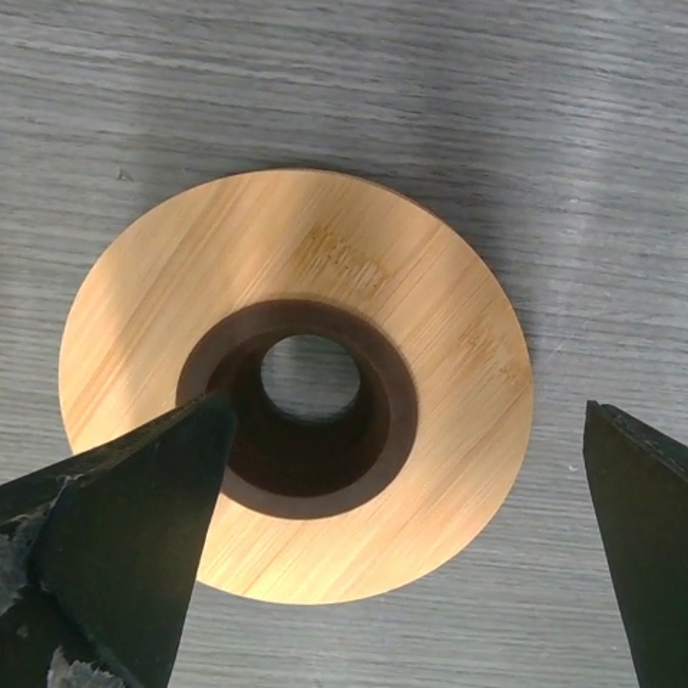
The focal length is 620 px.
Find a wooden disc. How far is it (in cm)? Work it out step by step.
Location: (280, 254)
Opposite edges: (143, 215), (463, 546)
Size in pixels = √((463 - 143)² + (546 - 215)²) = 460 px
Physical size ≈ 11.8 cm
Depth = focal length · physical size / size in pixels = 620 · 11.8 / 460 = 15.9 cm
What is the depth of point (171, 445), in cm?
11.8
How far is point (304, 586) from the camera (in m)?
0.175
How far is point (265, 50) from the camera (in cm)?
15.5
